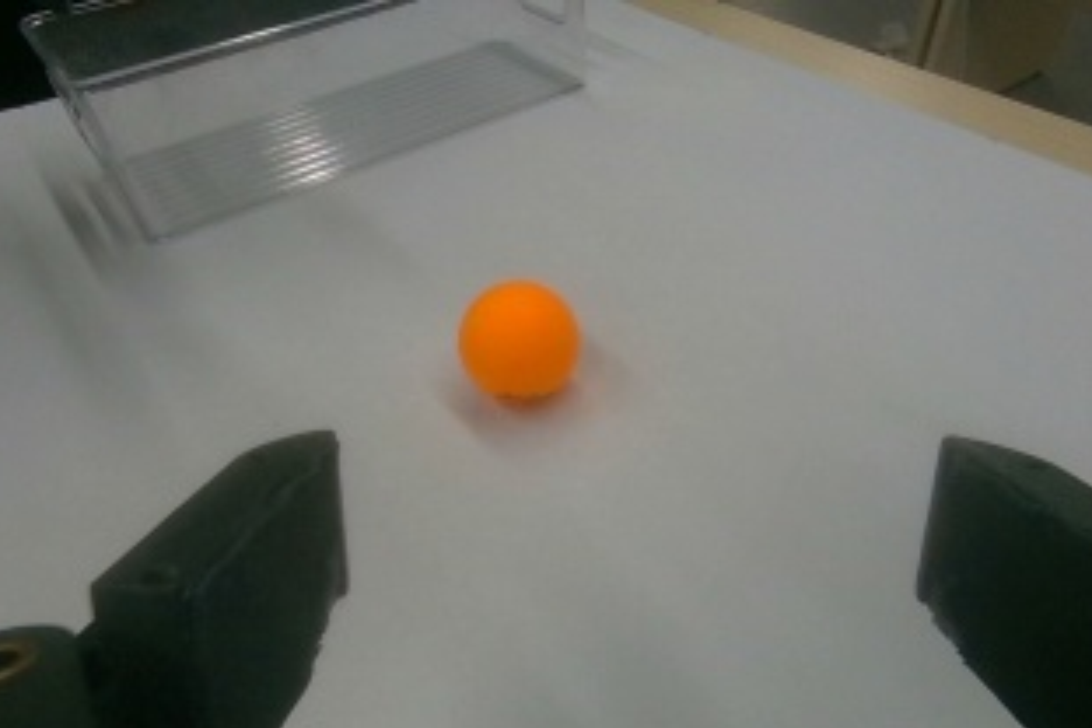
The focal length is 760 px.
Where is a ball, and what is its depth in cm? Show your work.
Pixel: (519, 341)
Endpoints: (456, 344), (579, 344)
Span in the image = 579 - 456 = 123 px
Physical span ~ 4.0 cm
Depth = focal length * physical span / span in the image = 760 * 4.0 / 123 = 24.7 cm
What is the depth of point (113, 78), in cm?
29.6
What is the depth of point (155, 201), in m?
0.335
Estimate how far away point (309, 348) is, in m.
0.290
